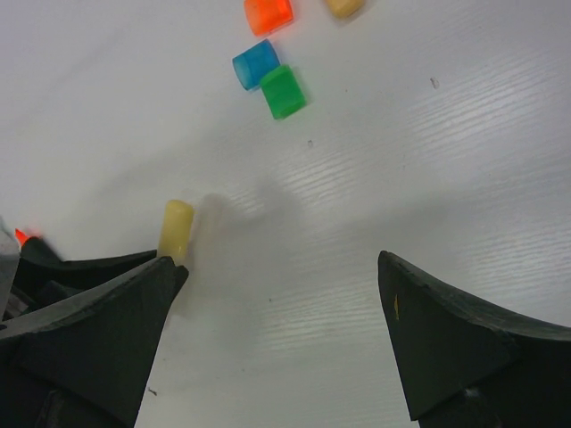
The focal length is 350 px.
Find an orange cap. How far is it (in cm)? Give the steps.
Pixel: (266, 15)
Opposite edges: (247, 17), (293, 17)
Span in the image = 293 - 247 = 46 px
Real span: about 3.4 cm
Depth = focal length * real span / span in the image = 350 * 3.4 / 46 = 25.9 cm
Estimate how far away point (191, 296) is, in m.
0.32
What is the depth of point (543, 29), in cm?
20.4
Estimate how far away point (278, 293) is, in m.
0.29
